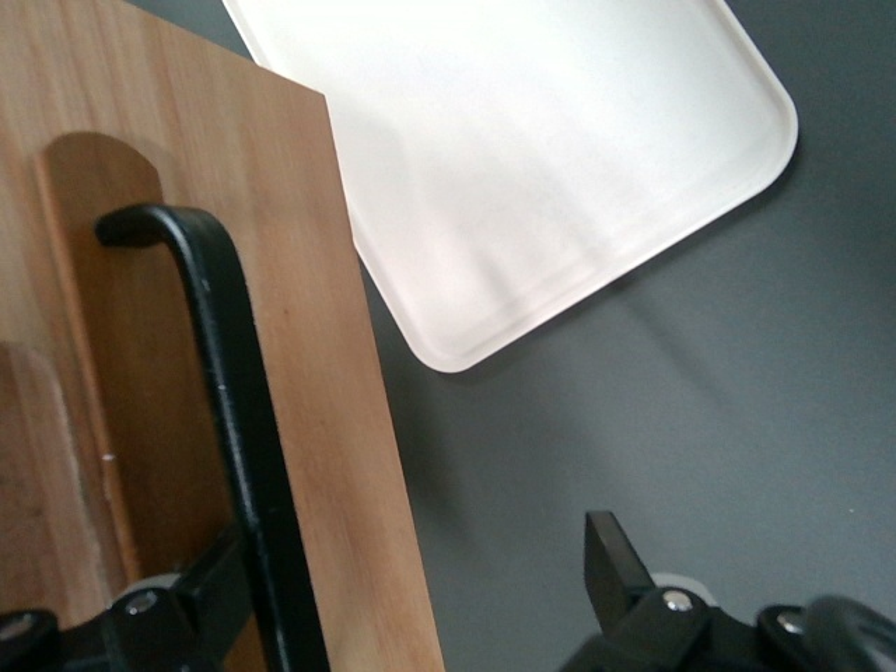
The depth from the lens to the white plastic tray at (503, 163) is 351 millimeters.
